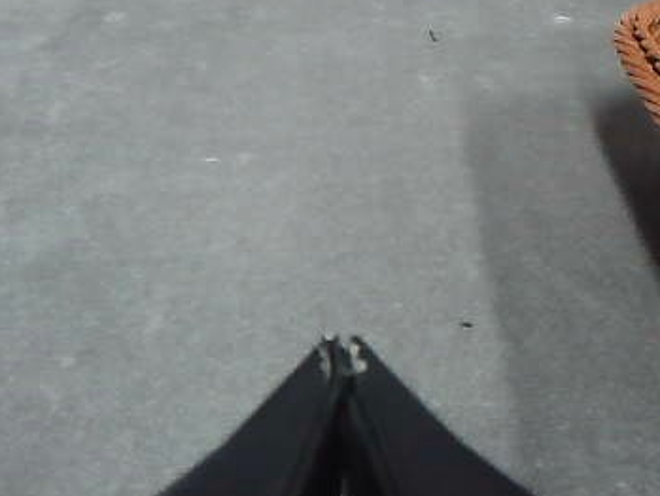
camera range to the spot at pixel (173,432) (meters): 0.278
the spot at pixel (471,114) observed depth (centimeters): 41.7
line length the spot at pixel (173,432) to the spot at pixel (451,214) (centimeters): 14.5
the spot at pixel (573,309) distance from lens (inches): 12.0
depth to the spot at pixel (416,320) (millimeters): 307
